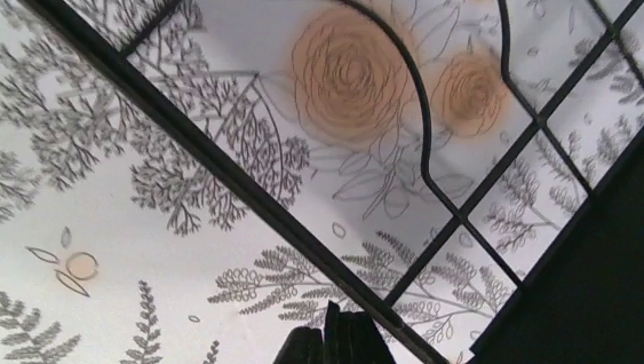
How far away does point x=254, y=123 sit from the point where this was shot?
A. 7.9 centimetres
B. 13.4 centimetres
B
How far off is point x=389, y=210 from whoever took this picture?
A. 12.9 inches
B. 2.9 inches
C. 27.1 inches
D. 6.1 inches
D
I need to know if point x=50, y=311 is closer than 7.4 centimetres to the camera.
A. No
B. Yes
A
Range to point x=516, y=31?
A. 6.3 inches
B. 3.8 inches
A
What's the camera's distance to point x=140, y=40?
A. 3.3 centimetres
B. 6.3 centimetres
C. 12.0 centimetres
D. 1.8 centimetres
C
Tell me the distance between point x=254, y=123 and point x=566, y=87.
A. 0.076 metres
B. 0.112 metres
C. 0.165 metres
B
